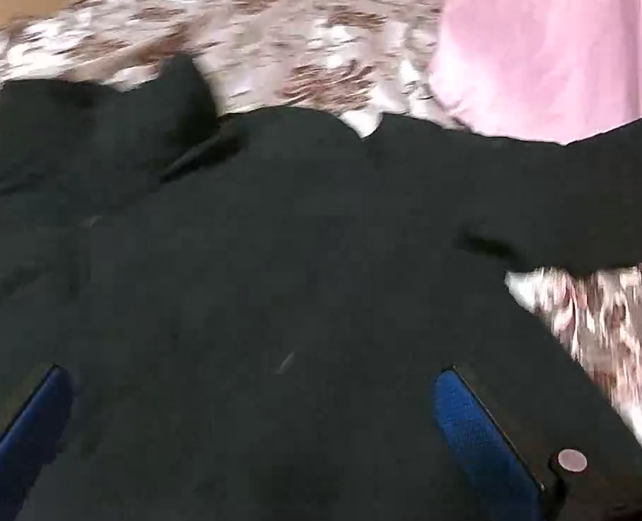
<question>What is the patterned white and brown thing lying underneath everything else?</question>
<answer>It is a piece of fabric that looks like a bedspread or sheet.</answer>
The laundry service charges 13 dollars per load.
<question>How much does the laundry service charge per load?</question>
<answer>The laundry service charges 13 dollars per load.</answer>
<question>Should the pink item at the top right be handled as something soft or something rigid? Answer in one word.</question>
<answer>Soft</answer>
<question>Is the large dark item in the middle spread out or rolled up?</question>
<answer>Spread out</answer>
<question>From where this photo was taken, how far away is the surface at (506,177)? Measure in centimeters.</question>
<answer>37.9 cm</answer>
